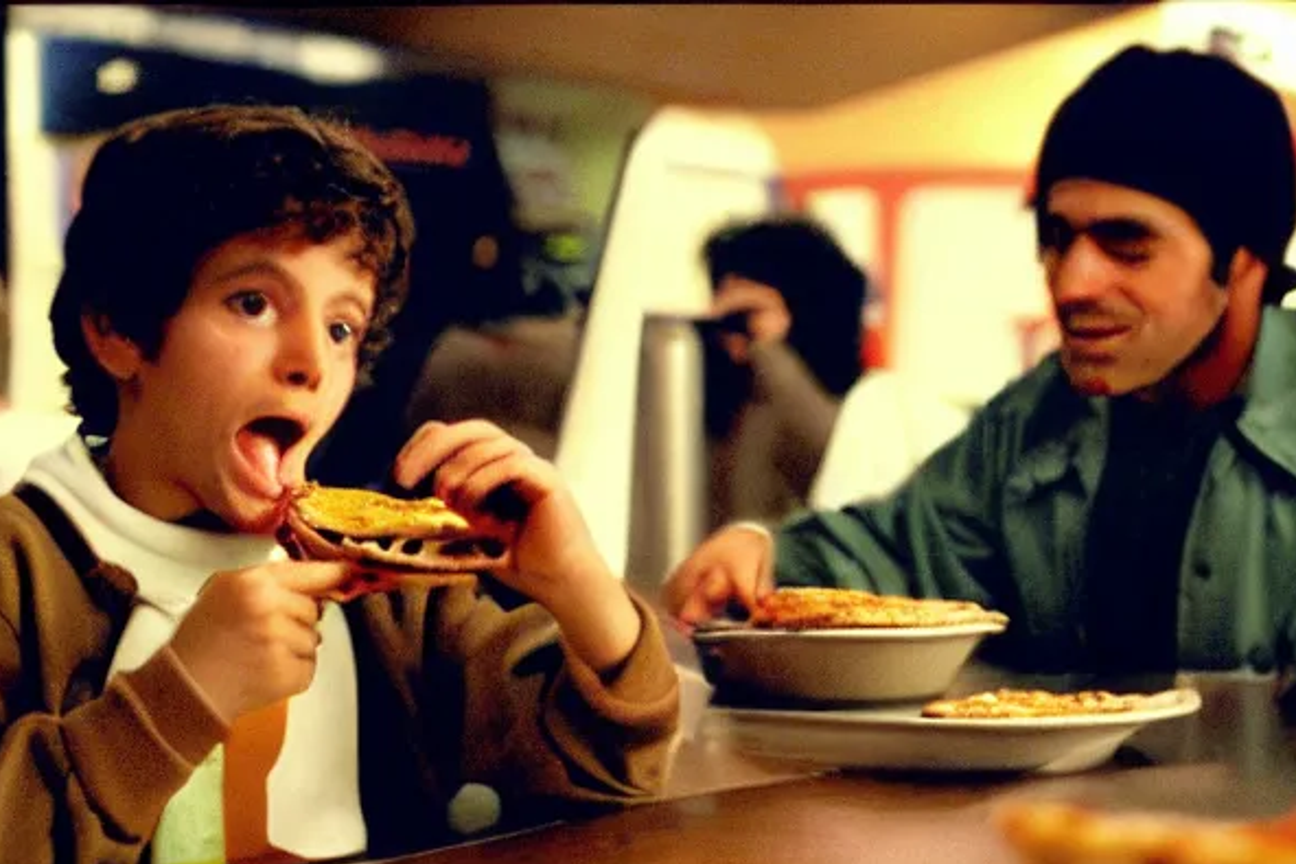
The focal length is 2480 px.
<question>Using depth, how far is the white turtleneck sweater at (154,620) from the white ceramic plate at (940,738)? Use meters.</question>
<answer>0.42</answer>
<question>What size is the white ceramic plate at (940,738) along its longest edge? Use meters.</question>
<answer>0.26</answer>
